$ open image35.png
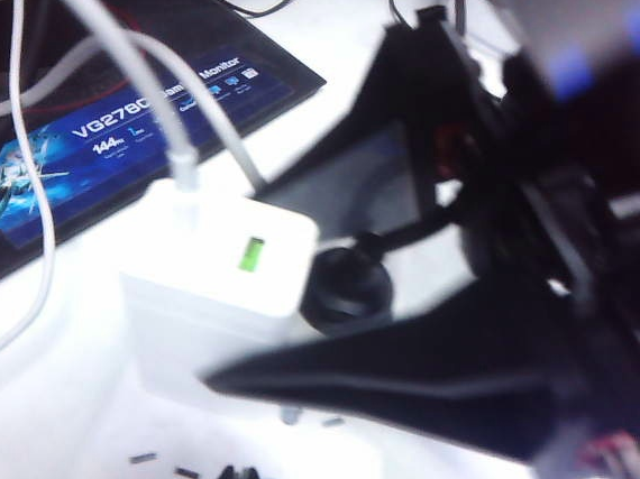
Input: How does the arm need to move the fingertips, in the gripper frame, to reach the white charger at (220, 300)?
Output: 0.7 centimetres left / 1.5 centimetres up / 3.4 centimetres forward
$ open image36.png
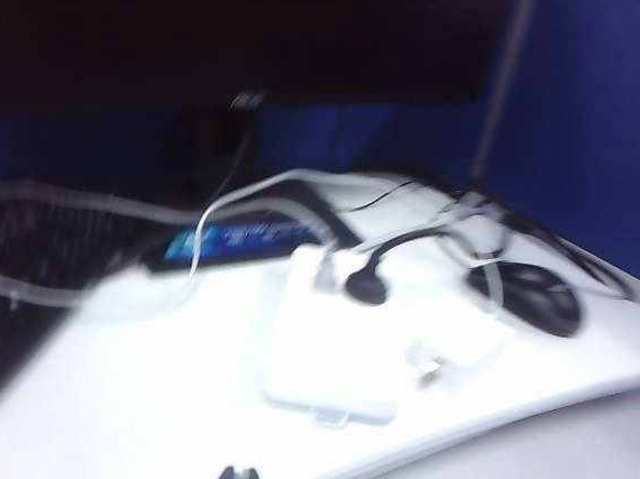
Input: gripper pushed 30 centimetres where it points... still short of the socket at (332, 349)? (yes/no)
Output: no
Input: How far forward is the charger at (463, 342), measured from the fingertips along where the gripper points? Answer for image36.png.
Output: 23.8 centimetres
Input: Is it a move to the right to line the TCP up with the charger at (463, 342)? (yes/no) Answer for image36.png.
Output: yes
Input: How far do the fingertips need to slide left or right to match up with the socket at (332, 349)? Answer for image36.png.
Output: 3.6 centimetres right
